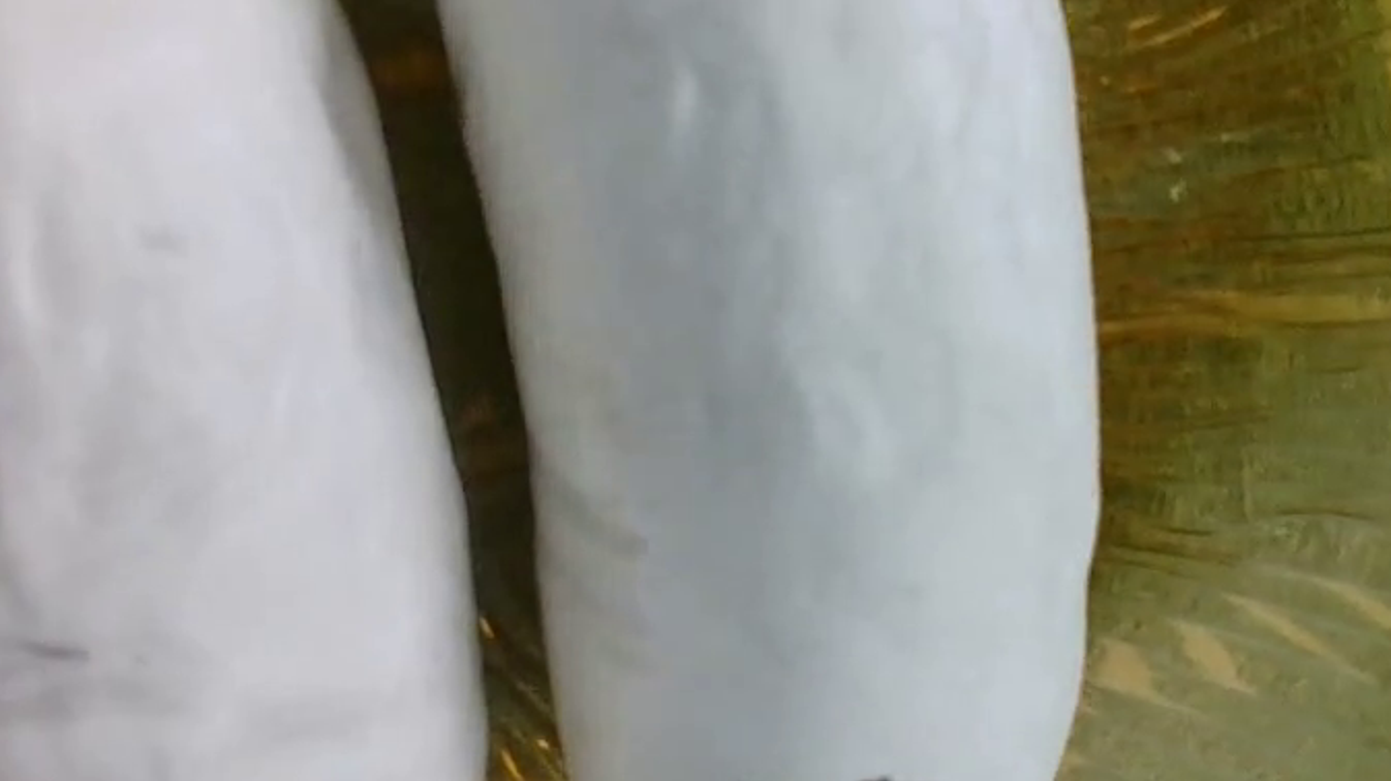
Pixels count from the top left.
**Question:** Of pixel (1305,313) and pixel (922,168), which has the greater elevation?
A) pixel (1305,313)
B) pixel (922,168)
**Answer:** B

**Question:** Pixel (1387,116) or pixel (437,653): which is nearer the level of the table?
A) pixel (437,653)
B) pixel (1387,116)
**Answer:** B

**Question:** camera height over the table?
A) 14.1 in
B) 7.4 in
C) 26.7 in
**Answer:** B

